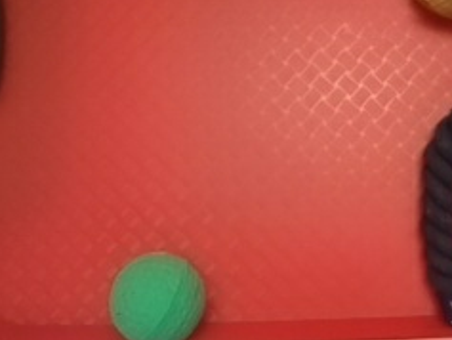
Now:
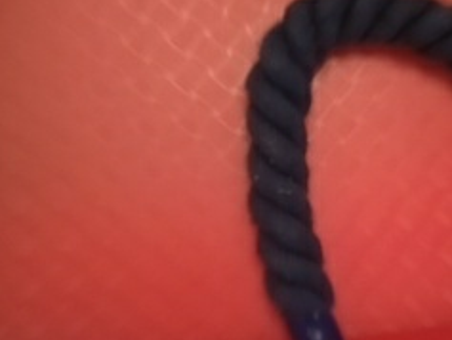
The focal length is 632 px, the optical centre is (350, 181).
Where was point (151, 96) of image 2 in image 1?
[364, 156]
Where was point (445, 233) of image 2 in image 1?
out of view
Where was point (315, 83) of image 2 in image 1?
out of view
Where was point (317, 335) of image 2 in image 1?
out of view
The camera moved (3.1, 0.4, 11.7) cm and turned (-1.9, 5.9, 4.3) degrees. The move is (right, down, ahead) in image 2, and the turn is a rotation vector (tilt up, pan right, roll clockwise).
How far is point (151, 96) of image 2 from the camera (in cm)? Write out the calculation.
Match in image 1: (364, 156)
Lens distortion: small
Corrected for the turn = (364, 156) rotated by (1.9, -5.9, -4.3) degrees = (296, 136)
Disparity in x = 296 − 151 = 145 px
Pixels from centre = 296 − 350 = -54 px
Depth = (focal length × move right − pixels from centre × move ahead) ÷ disparity = (632 × 3.1 − (-54) × 11.7) ÷ 145 = (1959.2 − (-631.8)) ÷ 145 = 2591 ÷ 145 = 17.9 cm
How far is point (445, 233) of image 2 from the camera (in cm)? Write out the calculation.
Match in image 1: out of view, so can't triangulate
Depth by eye ≈ 18.8 cm
